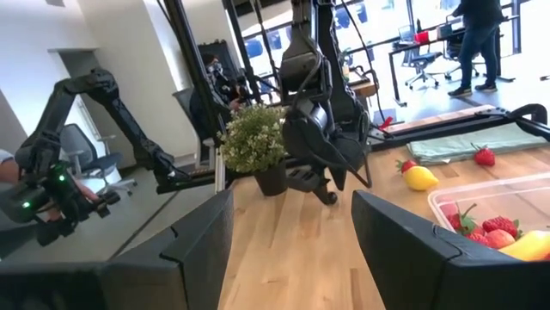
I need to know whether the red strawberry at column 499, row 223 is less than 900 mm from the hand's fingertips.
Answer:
yes
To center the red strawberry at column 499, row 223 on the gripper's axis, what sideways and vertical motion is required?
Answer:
right: 272 mm / down: 147 mm
